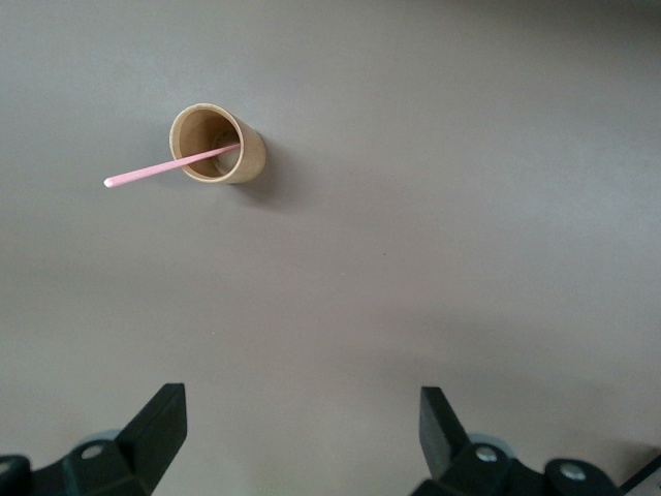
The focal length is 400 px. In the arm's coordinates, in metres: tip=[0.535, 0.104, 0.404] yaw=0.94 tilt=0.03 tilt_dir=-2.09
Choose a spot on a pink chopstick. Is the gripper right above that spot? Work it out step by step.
Pink chopstick: pixel (131, 176)
Where the gripper would land: (330, 257)
Offset right in the image ~ -0.180 m
Offset up in the image ~ 0.106 m
Image right, in the arm's axes = (cos(yaw), sin(yaw)) = (cos(0.94), sin(0.94)) = (0.590, 0.808)
Image up, in the arm's axes = (-sin(yaw), cos(yaw)) = (-0.808, 0.590)
Move = offset right * image right + offset up * image up = -0.180 * (0.590, 0.808) + 0.106 * (-0.808, 0.590) = (-0.192, -0.083) m
New position = tip + move = (0.535, 0.104) + (-0.192, -0.083) = (0.343, 0.021) m
Distance to move = sqrt((-0.192)**2 + (-0.083)**2) = 0.209 m
Lined up (within 0.02 m)? 0.209 >= 0.02, so no
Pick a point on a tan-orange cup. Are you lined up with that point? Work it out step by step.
Tan-orange cup: pixel (205, 126)
Where the gripper would land: (330, 257)
Offset right in the image ~ -0.148 m
Offset up in the image ~ 0.172 m
Image right, in the arm's axes = (cos(yaw), sin(yaw)) = (cos(0.94), sin(0.94)) = (0.590, 0.808)
Image up, in the arm's axes = (-sin(yaw), cos(yaw)) = (-0.808, 0.590)
Move = offset right * image right + offset up * image up = -0.148 * (0.590, 0.808) + 0.172 * (-0.808, 0.590) = (-0.226, -0.018) m
New position = tip + move = (0.535, 0.104) + (-0.226, -0.018) = (0.309, 0.086) m
Distance to move = sqrt((-0.226)**2 + (-0.018)**2) = 0.227 m
Lined up (within 0.02 m)? 0.227 >= 0.02, so no
